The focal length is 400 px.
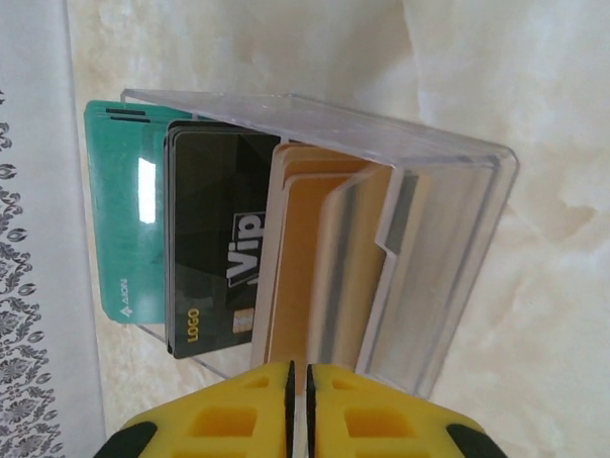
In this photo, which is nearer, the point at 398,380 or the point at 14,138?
the point at 398,380

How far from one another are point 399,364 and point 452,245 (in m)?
0.059

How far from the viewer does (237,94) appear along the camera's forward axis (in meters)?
0.184

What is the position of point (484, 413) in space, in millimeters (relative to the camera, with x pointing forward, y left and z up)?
(149, -68, -70)

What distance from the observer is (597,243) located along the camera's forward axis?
4.49 inches

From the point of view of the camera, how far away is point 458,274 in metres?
0.141

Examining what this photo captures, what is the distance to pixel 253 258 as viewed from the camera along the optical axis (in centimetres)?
14.7

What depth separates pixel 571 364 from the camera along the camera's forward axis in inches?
4.96

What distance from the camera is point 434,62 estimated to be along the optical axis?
13.0 centimetres

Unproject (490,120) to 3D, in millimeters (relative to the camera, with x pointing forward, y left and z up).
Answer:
(124, -58, 34)

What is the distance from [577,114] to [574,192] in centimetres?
2.2

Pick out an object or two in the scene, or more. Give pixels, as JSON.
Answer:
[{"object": "clear stepped stand", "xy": [456, 244]}]

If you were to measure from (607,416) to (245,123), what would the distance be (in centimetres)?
14.2

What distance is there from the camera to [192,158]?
12.0 cm

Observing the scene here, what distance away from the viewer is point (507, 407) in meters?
0.143

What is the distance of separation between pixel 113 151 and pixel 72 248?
0.300m

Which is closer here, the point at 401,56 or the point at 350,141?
the point at 350,141

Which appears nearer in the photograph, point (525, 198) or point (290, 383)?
point (290, 383)
